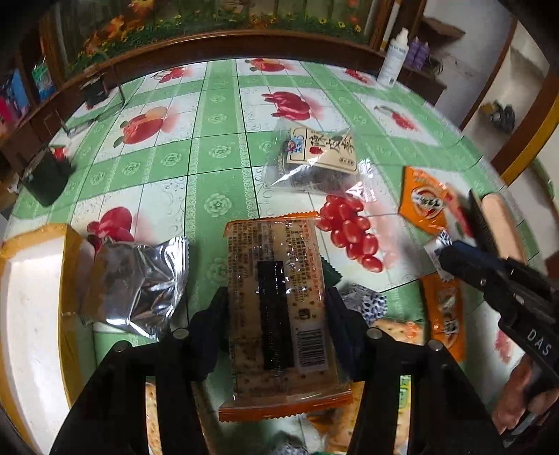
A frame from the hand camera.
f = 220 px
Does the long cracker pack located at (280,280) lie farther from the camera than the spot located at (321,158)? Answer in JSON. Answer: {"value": false}
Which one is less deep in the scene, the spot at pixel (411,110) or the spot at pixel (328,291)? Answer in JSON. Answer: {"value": "spot at pixel (328,291)"}
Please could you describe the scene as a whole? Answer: A robot gripper or hand-held gripper reaches over a table where several snack packets are scattered on a patterned cloth. Another black gripper and part of a person's hand are visible at the right. Bottles and other household items can be seen around the far edges of the table.
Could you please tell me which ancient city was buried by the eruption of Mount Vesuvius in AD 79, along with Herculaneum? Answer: Pompeii
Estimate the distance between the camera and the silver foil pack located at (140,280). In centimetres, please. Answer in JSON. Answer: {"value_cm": 11.3}
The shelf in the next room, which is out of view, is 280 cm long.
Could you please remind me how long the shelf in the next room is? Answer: 280 cm
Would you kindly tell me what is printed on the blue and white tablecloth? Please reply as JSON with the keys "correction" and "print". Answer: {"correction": "The tablecloth is green and white, not blue and white.", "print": "red fruit"}
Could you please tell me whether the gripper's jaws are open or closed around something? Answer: The black jaws look partly open, with a long clear packet between them.
